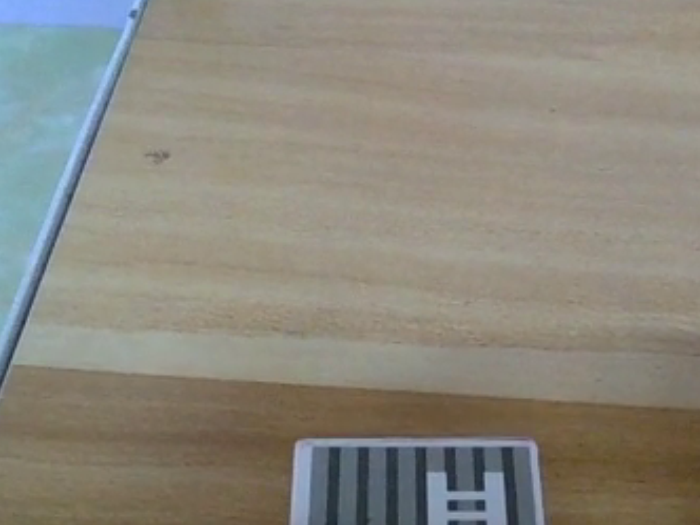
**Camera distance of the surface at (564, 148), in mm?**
Around 164 millimeters.

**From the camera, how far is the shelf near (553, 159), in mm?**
Around 162 millimeters.

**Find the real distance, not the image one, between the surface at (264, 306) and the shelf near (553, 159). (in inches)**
Around 2.5 inches.

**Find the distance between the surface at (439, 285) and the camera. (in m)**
Around 0.145 meters.

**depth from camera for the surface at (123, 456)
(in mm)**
Around 128 millimeters.

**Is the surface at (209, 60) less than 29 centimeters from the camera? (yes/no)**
Yes.

